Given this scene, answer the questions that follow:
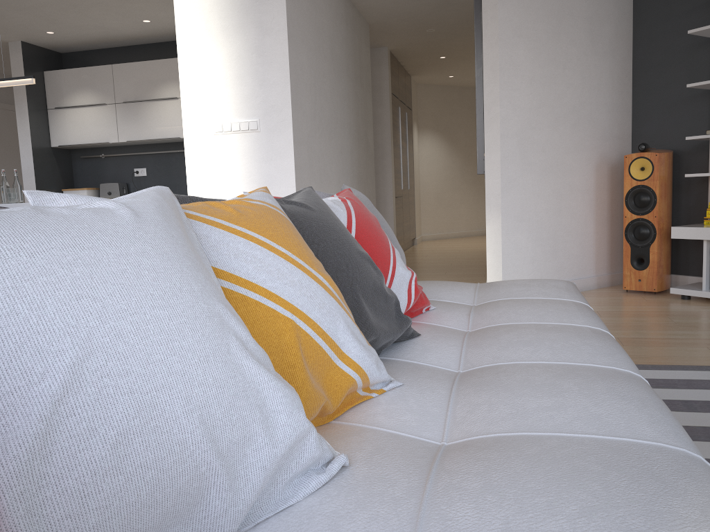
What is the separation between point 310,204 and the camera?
4.87 feet

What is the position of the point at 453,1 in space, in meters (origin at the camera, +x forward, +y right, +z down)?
(5.54, 0.88, -2.39)

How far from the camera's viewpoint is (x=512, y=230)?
427 cm

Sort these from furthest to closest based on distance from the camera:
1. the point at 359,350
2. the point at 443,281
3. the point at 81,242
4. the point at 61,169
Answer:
the point at 61,169 → the point at 443,281 → the point at 359,350 → the point at 81,242

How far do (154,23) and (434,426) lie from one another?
5805 millimetres

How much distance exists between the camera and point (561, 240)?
179 inches

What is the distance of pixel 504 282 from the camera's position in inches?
96.9

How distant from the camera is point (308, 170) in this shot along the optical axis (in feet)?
13.6

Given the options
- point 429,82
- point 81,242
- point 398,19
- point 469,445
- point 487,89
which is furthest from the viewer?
point 429,82

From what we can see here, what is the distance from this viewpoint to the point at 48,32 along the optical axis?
5.99m

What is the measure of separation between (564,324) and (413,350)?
1.68 ft

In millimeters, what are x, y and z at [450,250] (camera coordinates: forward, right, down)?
(8289, 1285, -210)

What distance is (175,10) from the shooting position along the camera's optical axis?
392cm

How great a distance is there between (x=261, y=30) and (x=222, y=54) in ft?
0.95

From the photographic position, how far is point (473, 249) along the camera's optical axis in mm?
8352

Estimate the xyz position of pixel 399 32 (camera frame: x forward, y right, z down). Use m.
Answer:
(6.54, 0.47, -2.49)

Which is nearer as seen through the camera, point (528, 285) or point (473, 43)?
point (528, 285)

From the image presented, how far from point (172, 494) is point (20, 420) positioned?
17 centimetres

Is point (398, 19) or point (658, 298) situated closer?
point (658, 298)

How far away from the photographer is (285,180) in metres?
3.89

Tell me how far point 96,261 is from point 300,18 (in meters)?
3.75

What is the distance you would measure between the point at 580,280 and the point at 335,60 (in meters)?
2.56
